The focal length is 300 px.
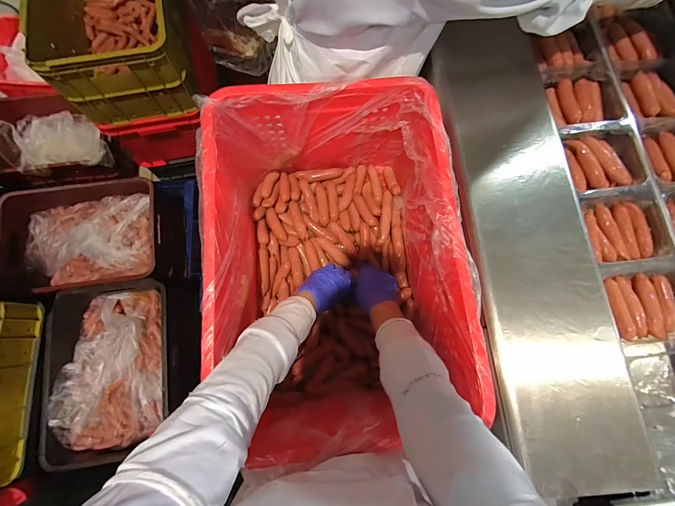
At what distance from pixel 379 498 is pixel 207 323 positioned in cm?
26.9

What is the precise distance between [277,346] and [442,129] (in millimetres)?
385

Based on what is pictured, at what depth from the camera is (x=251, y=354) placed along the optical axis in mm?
342

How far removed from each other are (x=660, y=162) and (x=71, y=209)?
1.703 metres

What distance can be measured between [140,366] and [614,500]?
45.68 inches

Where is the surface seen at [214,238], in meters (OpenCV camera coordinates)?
(-0.166, -0.019, 0.411)

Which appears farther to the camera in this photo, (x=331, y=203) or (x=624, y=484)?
(x=331, y=203)

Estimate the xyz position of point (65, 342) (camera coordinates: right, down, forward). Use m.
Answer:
(-0.916, 0.302, 1.021)

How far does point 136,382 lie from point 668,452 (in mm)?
1257

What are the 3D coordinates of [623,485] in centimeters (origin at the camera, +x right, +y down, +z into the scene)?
(35.1, 28.6, 37.3)

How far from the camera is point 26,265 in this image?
1.112 metres

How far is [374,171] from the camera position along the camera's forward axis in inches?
27.21

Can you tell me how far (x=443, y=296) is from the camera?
450mm

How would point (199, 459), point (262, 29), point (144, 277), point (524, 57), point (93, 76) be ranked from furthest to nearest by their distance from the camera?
point (144, 277) > point (93, 76) > point (262, 29) > point (524, 57) > point (199, 459)

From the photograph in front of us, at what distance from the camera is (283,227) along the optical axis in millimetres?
630

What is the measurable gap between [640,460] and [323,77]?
0.731 meters

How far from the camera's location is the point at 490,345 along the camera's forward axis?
428 mm

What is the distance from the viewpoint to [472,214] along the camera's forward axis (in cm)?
46.5

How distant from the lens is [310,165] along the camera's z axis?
681 mm

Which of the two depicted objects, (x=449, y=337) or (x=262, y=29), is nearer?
(x=449, y=337)

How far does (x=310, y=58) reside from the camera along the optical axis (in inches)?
21.89

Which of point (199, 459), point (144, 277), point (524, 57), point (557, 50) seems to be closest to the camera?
point (199, 459)
